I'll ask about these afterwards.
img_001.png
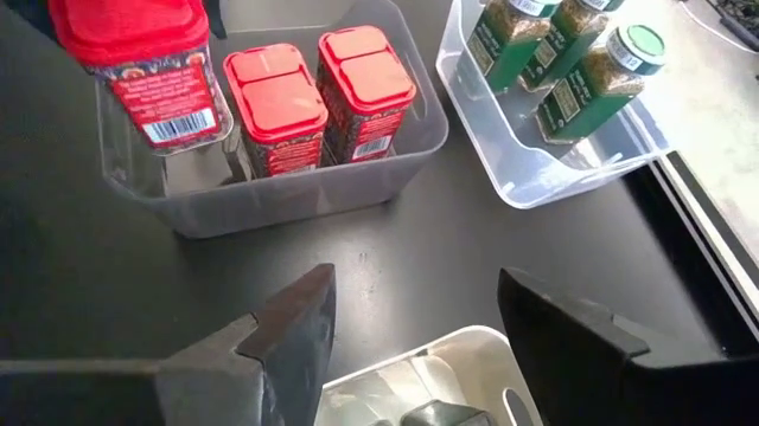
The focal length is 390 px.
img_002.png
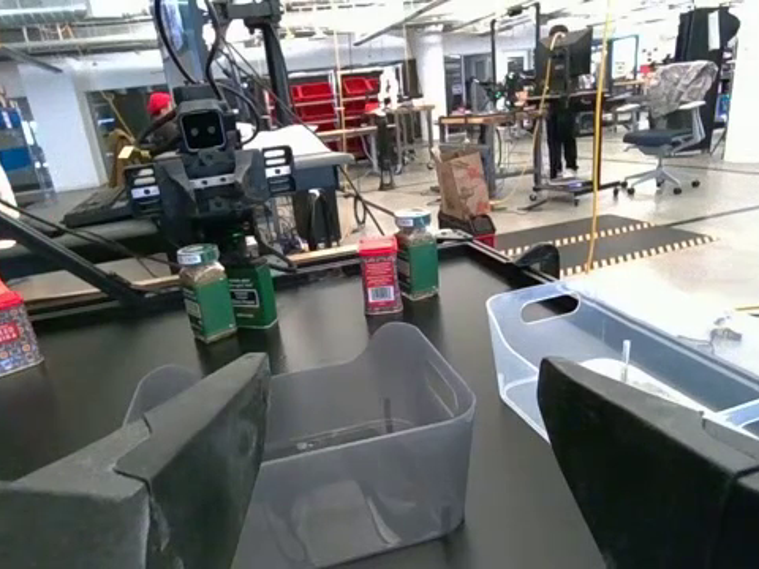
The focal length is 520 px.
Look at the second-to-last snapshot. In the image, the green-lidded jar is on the right.
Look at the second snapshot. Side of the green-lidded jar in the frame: left.
